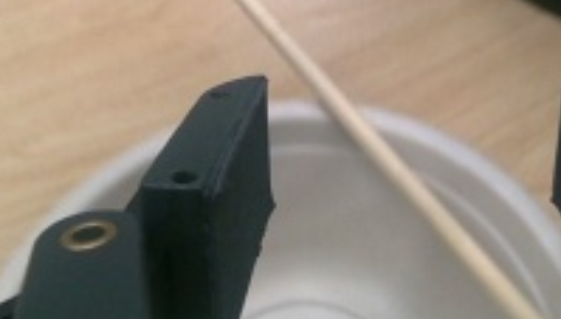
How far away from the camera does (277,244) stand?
176mm

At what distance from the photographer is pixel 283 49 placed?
18.0cm

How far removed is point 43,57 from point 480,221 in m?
0.169

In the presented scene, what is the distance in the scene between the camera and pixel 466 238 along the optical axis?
0.495ft

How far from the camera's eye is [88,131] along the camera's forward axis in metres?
0.215

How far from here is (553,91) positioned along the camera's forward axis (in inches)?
8.44

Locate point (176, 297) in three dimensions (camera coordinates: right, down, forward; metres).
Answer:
(-0.012, 0.016, 0.077)

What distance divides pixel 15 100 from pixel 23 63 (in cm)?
1.7

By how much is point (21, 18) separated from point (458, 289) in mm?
191

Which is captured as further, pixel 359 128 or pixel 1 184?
pixel 1 184

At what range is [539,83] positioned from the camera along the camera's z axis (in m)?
0.217

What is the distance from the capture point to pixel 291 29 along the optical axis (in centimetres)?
23.6

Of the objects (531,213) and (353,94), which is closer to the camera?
(531,213)

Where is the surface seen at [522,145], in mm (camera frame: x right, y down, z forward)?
(83, -5, 203)

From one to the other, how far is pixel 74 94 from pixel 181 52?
0.040m

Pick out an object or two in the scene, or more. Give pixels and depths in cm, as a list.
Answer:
- stick [418,204]: 15.5 cm

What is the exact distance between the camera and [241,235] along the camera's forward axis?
8.5cm

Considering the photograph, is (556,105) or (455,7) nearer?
(556,105)
